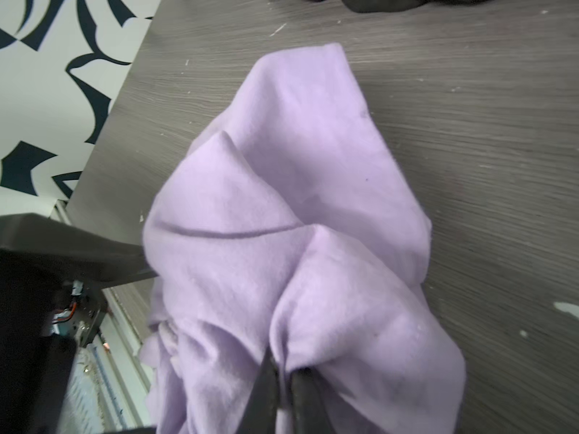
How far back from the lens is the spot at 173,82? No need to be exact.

Approximately 392 mm

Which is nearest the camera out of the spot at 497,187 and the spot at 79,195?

The spot at 497,187

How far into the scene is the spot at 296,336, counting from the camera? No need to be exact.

Approximately 83 mm

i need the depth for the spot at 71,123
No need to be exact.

Approximately 534 mm

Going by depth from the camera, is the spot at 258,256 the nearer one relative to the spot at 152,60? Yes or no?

Yes

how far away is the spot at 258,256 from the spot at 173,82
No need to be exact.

Approximately 408 mm

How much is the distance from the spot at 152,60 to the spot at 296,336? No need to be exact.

Approximately 576 mm

